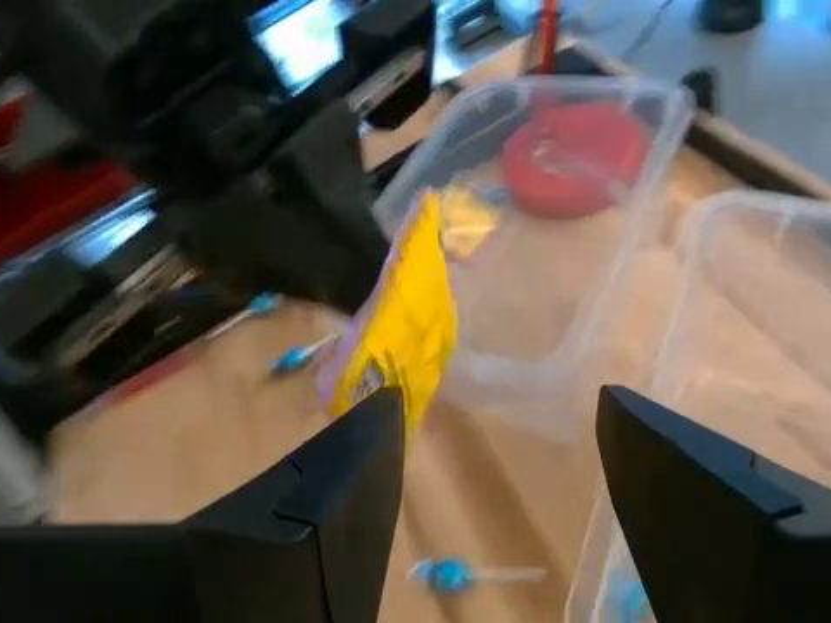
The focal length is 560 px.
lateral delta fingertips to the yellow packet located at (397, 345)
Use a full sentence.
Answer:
With respect to the gripper tips, the lateral displacement of the yellow packet located at (397, 345) is 26 mm to the left.
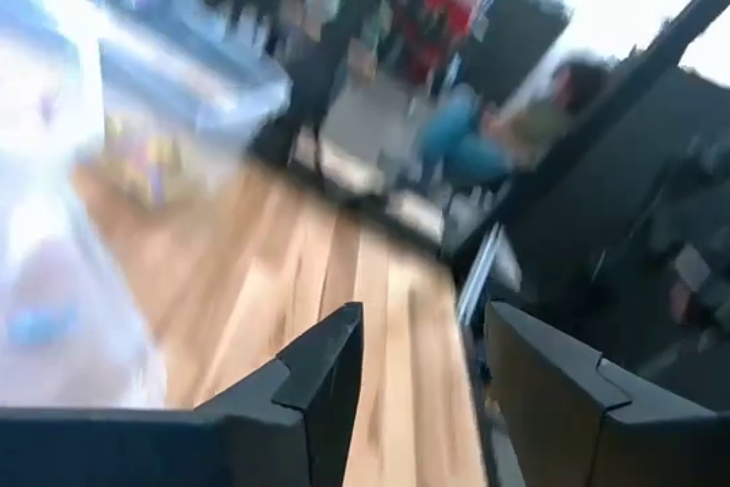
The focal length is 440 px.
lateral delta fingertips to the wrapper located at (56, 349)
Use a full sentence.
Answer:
With respect to the gripper tips, the lateral displacement of the wrapper located at (56, 349) is 253 mm to the left.
